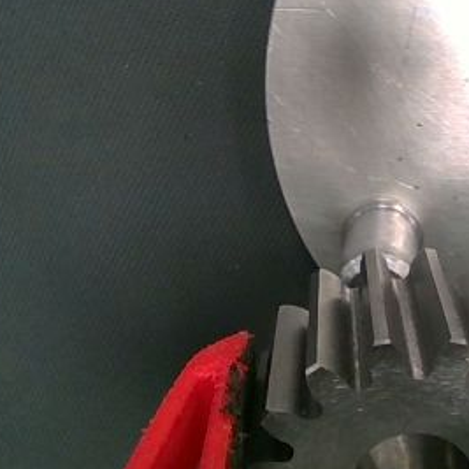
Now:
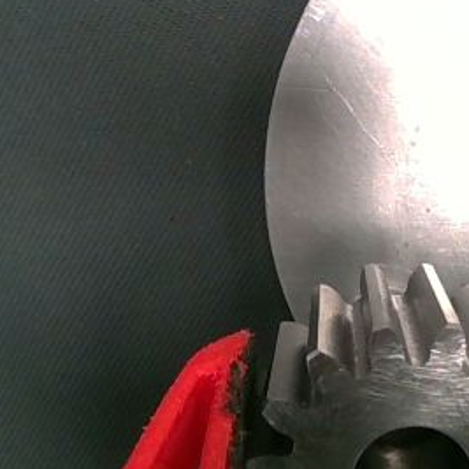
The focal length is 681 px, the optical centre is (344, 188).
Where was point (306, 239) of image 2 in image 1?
[306, 153]
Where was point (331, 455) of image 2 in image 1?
moved
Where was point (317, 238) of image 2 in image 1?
[315, 152]
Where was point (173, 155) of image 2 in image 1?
[184, 76]
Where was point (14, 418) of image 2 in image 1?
[55, 319]
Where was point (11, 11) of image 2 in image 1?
out of view
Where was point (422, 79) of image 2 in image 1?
out of view
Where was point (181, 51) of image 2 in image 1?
out of view
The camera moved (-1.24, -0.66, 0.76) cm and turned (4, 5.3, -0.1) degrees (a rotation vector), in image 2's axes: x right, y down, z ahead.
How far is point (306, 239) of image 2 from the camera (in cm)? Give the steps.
In image 1: (306, 153)
Lens distortion: small
Without the rotation = (306, 153) rotated by (-4, -5.3, 0.1) degrees = (242, 200)
Parallax in x = 242 - 306 = -64 px
Pixels from centre = 242 - 344 = -102 px
Depth = (focal length × move right - pixels from centre × move ahead) / parallax = (681 × (-1.24) - (-102) × 0.76) / (-64) = (-844.44 - (-77.52)) / (-64) = -766.92 / (-64) = 12.0 cm
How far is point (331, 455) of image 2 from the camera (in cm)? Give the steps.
In image 1: it moved, so can't triangulate
Estimated depth ≈ 8.1 cm
